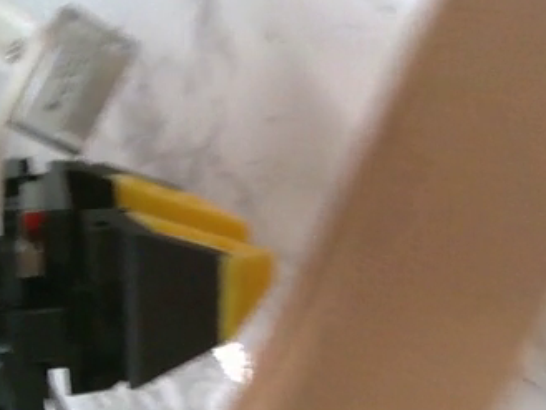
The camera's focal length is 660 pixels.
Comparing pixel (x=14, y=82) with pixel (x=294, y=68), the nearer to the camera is pixel (x=14, y=82).
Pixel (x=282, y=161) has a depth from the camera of 33.0 cm.
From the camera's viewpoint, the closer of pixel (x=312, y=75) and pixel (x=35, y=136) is pixel (x=35, y=136).
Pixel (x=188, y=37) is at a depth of 36.3 cm.
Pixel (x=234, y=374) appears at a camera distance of 32.2 cm.
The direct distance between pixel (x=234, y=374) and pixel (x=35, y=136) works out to 16.7 cm.
